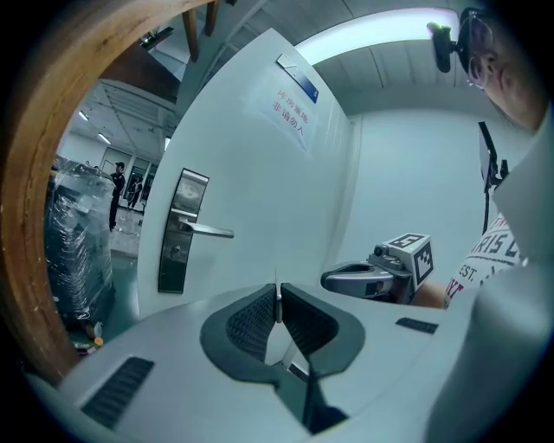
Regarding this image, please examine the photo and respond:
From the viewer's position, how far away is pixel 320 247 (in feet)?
2.424

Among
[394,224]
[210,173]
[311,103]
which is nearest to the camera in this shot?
[210,173]

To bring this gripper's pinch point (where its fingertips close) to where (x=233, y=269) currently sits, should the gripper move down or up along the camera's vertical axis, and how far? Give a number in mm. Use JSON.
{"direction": "down", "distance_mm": 107}

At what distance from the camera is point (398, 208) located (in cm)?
60.4

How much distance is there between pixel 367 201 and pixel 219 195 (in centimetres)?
82.6

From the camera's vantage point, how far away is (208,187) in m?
0.325

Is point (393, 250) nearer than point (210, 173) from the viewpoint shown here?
Yes

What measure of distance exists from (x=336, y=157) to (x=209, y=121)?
2.359 ft

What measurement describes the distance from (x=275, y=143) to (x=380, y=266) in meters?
0.483

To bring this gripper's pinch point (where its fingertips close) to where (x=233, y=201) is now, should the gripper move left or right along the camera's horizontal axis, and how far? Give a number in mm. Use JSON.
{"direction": "left", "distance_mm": 141}

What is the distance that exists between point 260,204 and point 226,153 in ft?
0.641

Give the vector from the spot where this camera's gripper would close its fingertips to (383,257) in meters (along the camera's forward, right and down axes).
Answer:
(0.079, 0.177, 0.010)

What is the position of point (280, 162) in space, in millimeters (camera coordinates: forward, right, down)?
(466, 9, -223)

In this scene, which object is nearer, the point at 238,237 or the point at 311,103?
the point at 238,237

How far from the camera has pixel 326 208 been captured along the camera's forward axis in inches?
28.31

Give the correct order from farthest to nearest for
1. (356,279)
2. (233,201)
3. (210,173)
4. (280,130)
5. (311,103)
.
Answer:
(311,103)
(280,130)
(233,201)
(210,173)
(356,279)

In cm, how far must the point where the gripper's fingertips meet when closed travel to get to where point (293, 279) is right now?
57.0

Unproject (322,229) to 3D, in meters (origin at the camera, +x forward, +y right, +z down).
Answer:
(0.722, 0.256, 0.047)

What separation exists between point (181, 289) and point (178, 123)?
17.82 inches

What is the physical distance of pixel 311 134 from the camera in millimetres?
556

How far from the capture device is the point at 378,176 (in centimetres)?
70.1

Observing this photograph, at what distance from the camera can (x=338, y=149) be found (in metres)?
0.744

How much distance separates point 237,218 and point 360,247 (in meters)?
0.717

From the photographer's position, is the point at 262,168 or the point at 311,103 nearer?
the point at 262,168

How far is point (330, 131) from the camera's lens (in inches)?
26.00

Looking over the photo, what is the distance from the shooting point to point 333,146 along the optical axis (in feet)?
2.297

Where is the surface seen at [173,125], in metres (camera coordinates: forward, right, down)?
(0.233, -0.263, -0.245)
